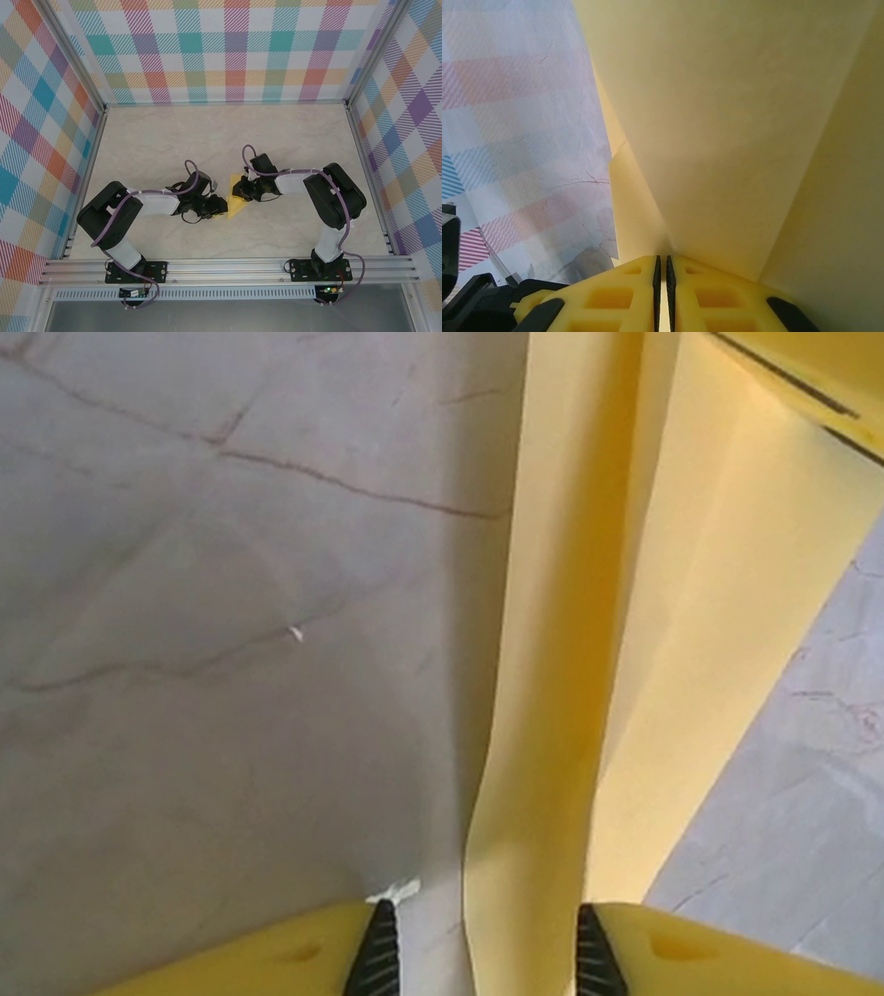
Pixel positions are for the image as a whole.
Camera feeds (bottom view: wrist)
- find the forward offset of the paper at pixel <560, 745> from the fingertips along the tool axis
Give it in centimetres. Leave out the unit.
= 1.6
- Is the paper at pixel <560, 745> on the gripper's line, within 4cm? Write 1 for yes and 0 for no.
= 1
